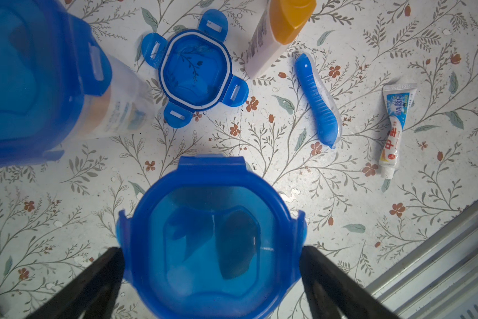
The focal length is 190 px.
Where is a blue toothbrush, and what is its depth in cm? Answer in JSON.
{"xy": [317, 100], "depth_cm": 21.6}
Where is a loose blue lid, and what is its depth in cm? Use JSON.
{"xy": [194, 71], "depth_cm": 22.1}
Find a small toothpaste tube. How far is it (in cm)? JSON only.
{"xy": [395, 123], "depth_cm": 21.7}
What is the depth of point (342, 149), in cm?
23.1
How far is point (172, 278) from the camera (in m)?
0.096
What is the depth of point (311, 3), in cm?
11.2
